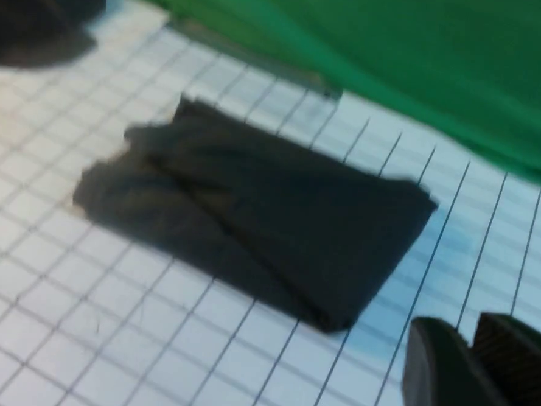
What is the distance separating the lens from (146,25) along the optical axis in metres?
0.828

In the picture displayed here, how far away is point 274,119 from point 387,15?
195 millimetres

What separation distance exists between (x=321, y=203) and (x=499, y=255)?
0.230 meters

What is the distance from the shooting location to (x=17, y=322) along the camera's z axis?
503 mm

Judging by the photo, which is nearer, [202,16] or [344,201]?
[344,201]

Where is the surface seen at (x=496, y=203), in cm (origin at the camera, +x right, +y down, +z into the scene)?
(28.6, 0.1, 70.4)

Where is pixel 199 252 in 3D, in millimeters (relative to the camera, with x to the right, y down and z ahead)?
(-72, 50, 557)

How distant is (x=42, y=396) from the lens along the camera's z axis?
464 millimetres

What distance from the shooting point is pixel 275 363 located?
0.517 meters

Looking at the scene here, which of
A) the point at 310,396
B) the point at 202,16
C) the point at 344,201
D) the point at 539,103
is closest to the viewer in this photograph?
the point at 310,396

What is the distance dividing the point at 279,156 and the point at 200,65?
23.7 centimetres

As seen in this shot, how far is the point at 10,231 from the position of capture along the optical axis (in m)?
0.566

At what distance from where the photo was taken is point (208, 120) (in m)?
0.673

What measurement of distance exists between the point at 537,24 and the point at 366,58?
21.3 cm

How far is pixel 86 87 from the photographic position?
0.726 metres

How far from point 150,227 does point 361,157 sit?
0.986 ft

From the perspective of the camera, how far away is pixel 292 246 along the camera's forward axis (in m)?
0.549

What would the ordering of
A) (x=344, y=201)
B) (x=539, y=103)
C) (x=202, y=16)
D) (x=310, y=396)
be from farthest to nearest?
(x=202, y=16)
(x=539, y=103)
(x=344, y=201)
(x=310, y=396)

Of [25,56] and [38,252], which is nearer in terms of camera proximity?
[38,252]

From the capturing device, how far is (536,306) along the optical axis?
23.90 inches

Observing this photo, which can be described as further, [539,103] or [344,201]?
[539,103]

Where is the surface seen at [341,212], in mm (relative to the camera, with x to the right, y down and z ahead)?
(75, 10, 583)

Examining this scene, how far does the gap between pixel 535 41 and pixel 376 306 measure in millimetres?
365
